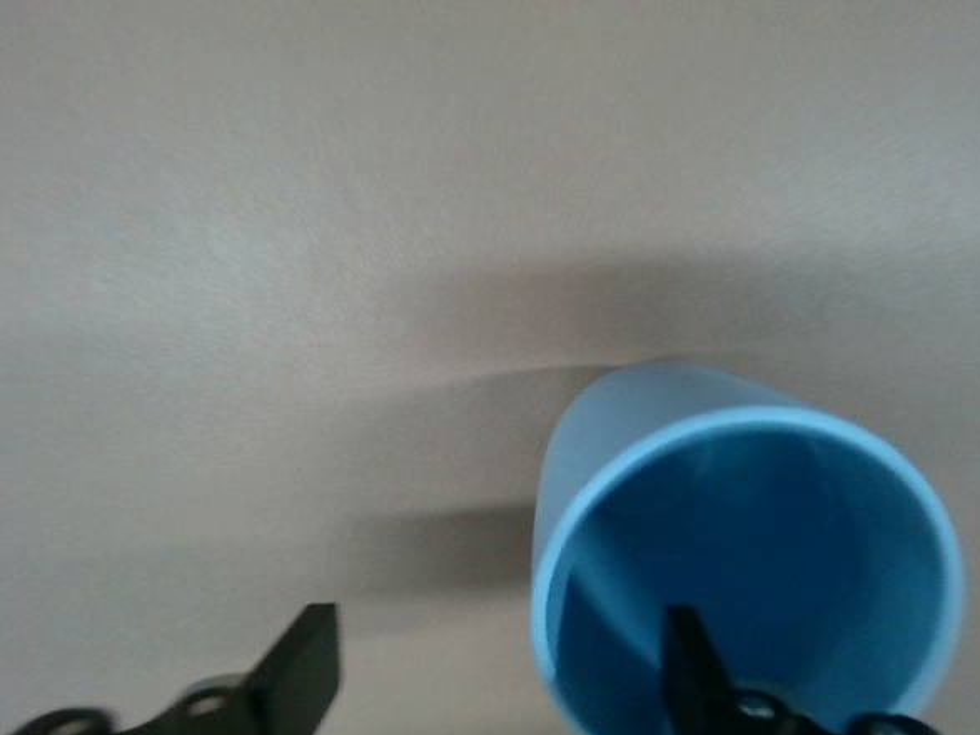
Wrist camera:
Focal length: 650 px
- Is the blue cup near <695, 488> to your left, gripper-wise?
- Nope.
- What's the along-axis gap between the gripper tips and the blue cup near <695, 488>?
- 0.057 m.
